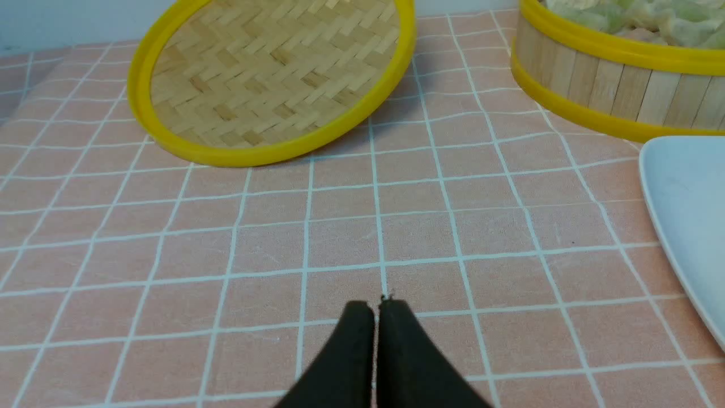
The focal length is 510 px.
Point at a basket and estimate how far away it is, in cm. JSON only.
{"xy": [612, 85], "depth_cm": 37.0}
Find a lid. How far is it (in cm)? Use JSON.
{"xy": [272, 79], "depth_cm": 45.1}
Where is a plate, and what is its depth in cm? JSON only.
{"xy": [685, 215], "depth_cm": 31.1}
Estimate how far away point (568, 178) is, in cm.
35.7
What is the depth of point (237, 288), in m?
0.304
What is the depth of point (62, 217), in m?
0.364
